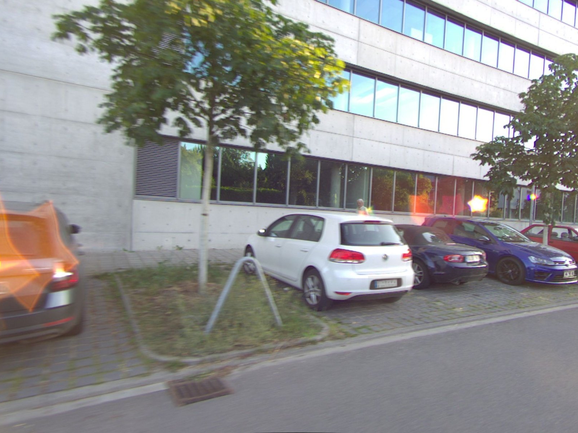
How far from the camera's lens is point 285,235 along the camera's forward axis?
250 inches

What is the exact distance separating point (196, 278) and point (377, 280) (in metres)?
3.42

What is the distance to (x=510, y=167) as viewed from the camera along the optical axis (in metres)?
10.4

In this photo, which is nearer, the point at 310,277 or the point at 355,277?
the point at 355,277

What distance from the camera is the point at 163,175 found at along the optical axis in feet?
35.1

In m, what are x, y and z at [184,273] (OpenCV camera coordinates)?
(-2.02, 1.06, 6.94)

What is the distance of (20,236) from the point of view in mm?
3284

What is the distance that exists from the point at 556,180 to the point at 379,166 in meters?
6.09

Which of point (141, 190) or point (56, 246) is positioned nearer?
point (56, 246)

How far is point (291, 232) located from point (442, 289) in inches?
135

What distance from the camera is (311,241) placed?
223 inches

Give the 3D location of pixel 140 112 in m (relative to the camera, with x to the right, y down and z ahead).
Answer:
(-1.88, -1.27, 4.58)

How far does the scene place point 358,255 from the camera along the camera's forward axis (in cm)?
518

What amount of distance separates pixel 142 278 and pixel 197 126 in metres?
2.98

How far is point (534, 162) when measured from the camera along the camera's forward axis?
1059 centimetres

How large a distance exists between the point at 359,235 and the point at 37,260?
3.91 metres

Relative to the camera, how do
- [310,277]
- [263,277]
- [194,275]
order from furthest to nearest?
1. [263,277]
2. [194,275]
3. [310,277]

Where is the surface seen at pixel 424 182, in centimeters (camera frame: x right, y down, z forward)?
(1785, -432, 4624)

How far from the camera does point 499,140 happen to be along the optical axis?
10.7 metres

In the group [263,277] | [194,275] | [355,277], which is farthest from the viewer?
[263,277]

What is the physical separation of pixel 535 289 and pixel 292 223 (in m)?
5.71

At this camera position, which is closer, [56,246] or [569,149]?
[56,246]

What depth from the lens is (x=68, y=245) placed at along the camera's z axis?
13.3 feet
